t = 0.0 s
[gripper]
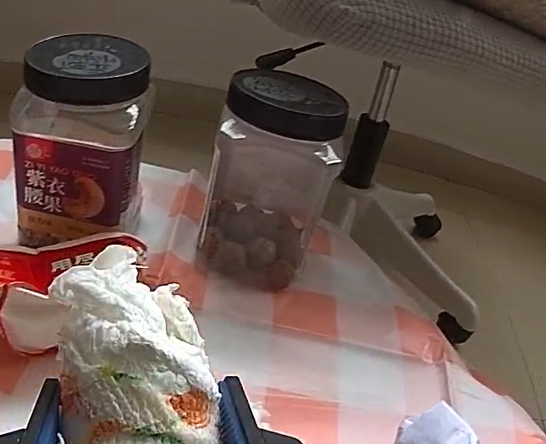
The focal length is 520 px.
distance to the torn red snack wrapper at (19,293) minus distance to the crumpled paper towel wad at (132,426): 187 mm
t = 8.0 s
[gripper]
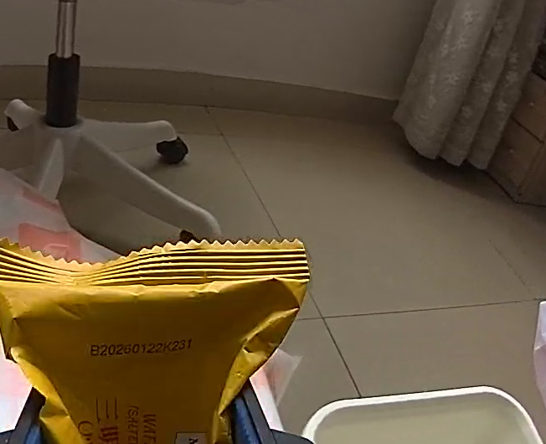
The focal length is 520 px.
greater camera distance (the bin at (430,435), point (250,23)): Point (250,23)
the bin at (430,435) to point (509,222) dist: 1114 mm
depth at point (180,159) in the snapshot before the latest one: 1125 mm
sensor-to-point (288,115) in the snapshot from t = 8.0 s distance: 1460 mm
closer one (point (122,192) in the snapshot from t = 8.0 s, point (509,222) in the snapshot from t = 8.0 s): Point (122,192) in the snapshot from t = 8.0 s
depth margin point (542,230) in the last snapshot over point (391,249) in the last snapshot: 349 mm
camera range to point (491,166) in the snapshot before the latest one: 1364 mm
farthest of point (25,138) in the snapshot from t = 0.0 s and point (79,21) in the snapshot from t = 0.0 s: Point (79,21) in the snapshot from t = 0.0 s
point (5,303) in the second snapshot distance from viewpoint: 100 mm
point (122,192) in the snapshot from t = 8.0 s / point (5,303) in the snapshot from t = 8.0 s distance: 714 mm
